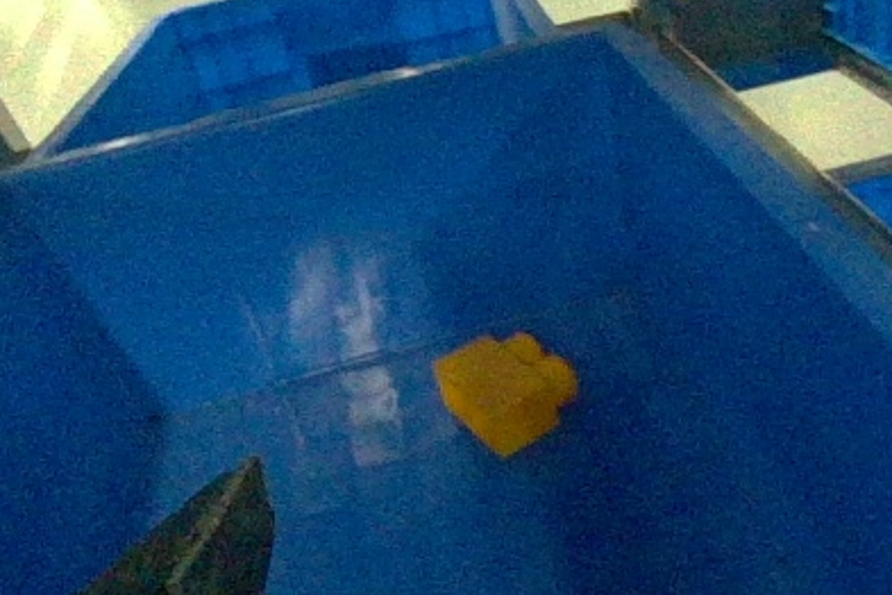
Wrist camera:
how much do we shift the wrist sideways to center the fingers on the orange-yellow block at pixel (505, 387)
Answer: Estimate: 3.4 cm to the left.
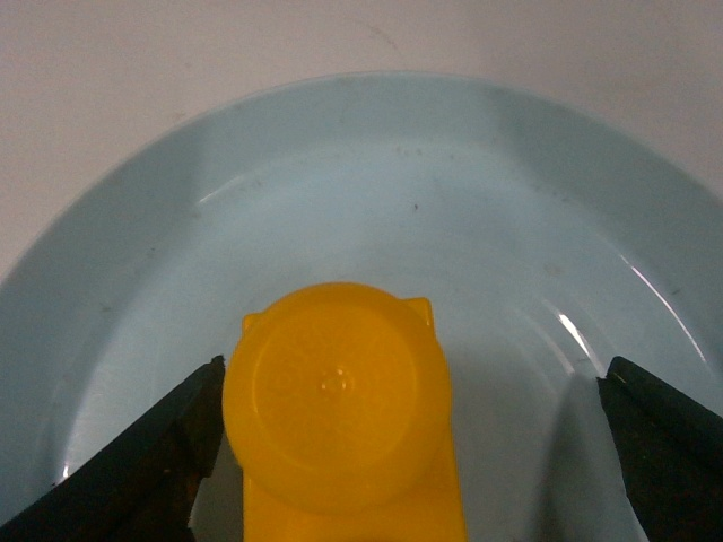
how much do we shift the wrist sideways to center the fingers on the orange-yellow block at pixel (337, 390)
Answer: Estimate: 1.3 cm to the left.
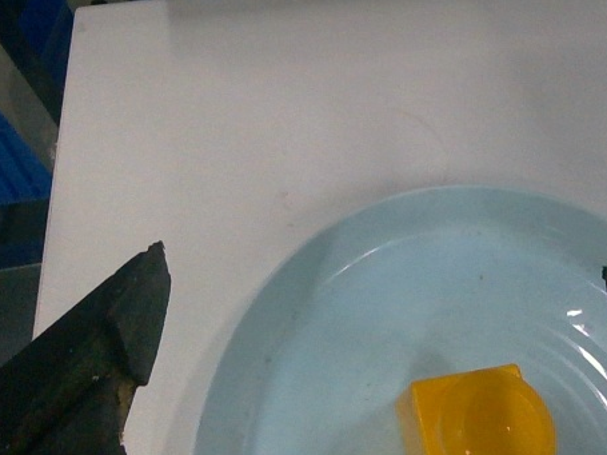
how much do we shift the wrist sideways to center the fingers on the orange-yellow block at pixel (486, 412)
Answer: Estimate: 2.6 cm to the right.
